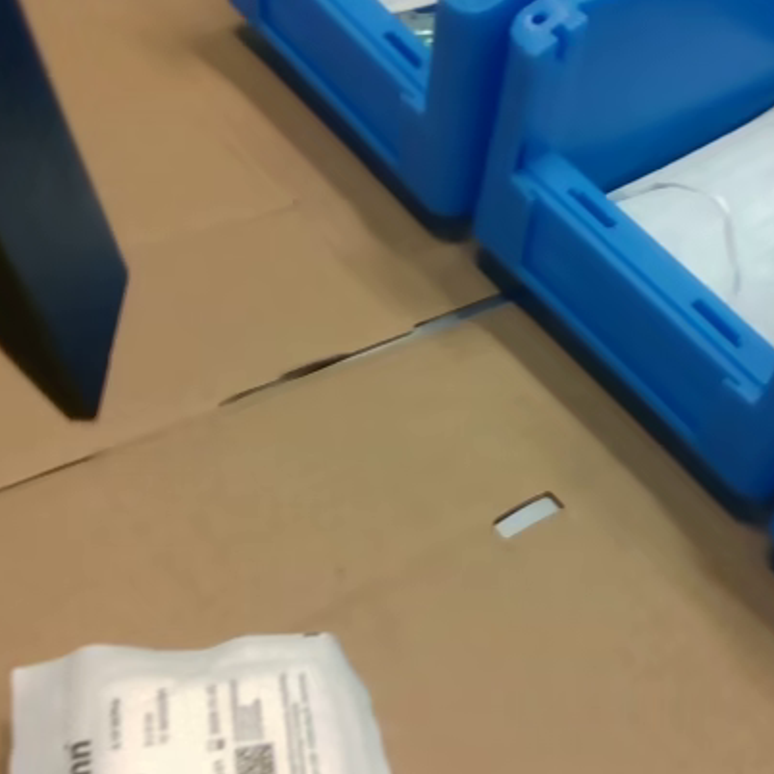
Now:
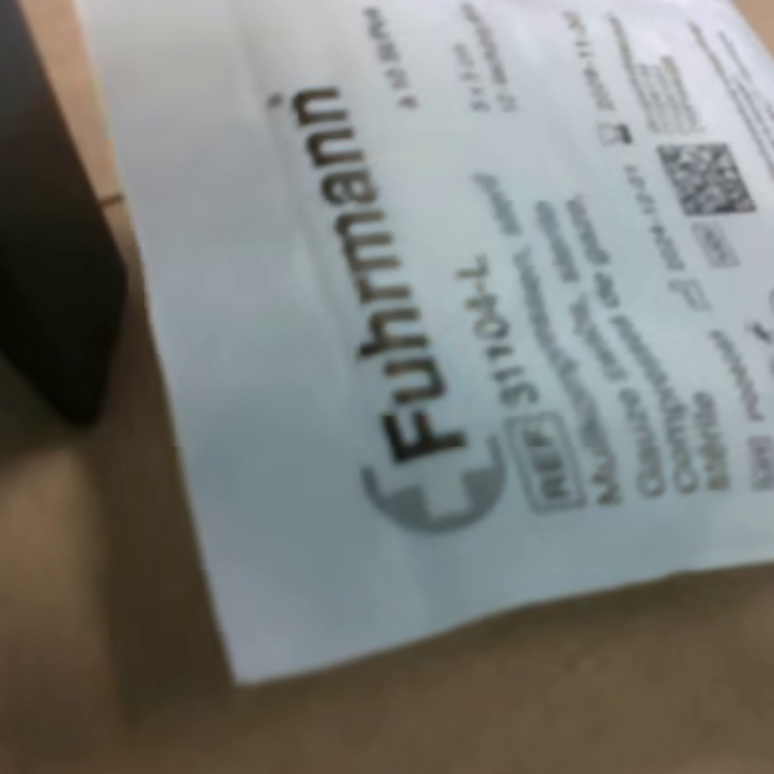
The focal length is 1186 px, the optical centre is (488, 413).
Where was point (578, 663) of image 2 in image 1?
out of view
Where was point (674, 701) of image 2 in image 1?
out of view
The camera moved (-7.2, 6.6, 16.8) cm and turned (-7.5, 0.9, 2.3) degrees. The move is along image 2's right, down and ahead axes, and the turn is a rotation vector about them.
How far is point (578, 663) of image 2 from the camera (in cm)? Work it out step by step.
In image 1: out of view, so can't triangulate
Depth by eye: about 11.3 cm
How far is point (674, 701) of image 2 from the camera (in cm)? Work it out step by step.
In image 1: out of view, so can't triangulate
Depth by eye: about 11.4 cm
